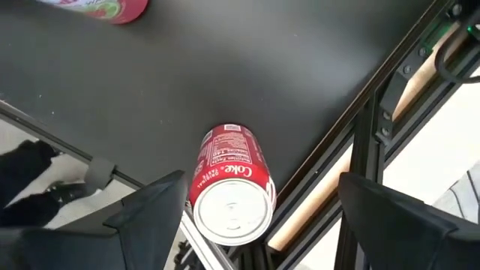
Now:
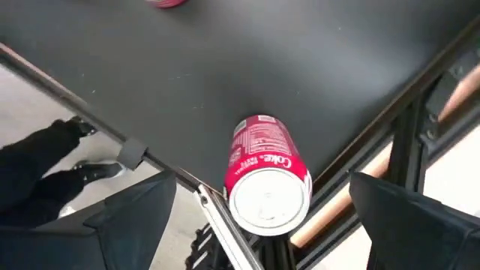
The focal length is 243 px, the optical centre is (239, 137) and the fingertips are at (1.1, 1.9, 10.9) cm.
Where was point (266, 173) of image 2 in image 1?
[227, 184]
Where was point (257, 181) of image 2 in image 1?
[219, 192]
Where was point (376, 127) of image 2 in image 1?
[339, 128]
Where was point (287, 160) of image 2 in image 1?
[248, 169]
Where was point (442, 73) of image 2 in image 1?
[392, 72]
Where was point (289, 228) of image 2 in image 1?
[255, 236]
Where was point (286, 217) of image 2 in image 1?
[251, 226]
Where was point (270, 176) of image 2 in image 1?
[231, 186]
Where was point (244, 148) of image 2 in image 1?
[207, 160]
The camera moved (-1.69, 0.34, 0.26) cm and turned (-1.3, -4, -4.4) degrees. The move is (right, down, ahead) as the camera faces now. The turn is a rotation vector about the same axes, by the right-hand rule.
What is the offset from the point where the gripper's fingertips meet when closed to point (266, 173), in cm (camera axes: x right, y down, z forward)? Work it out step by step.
In image 1: (227, 184)
Lens distortion: small
Corrected for the turn = (227, 184) rotated by (1.3, 4, 4.4) degrees = (241, 178)
Shift in x = 241 - 266 = -25 px
Pixels from centre = 241 - 239 = 2 px
Depth = (focal length * move right - pixels from centre * move ahead) / shift = (243 * (-1.69) - 2 * 0.26) / (-25) = (-410.67 - 0.52) / (-25) = -411.19 / (-25) = 16.4 cm
Right of the camera = (x - centre x) * depth / focal length = (266 - 239) * 16.4 / 243 = 1.8 cm
Down from the camera = (y - centre y) * depth / focal length = (173 - 137) * 16.4 / 243 = 2.4 cm
From the fingertips = (right, down, depth) - fingertips = (1.8, 2.4, 16.4) - (1.1, 1.9, 10.9) = (0.7, 0.5, 5.5) cm
Is that point where the fingertips would close? no
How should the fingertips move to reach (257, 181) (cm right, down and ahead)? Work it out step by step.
In image 1: (219, 192)
Lens distortion: small
Corrected for the turn = (219, 192) rotated by (1.3, 4, 4.4) degrees = (232, 185)
Shift in x = 232 - 257 = -25 px
Pixels from centre = 232 - 239 = -7 px
Depth = (focal length * move right - pixels from centre * move ahead) / shift = (243 * (-1.69) - (-7) * 0.26) / (-25) = (-410.67 - (-1.82)) / (-25) = -408.85 / (-25) = 16.4 cm
Right of the camera = (x - centre x) * depth / focal length = (257 - 239) * 16.4 / 243 = 1.2 cm
Down from the camera = (y - centre y) * depth / focal length = (181 - 137) * 16.4 / 243 = 3.0 cm
From the fingertips = (right, down, depth) - fingertips = (1.2, 3.0, 16.4) - (1.1, 1.9, 10.9) = (0.1, 1.1, 5.5) cm
Is that point where the fingertips would close? no
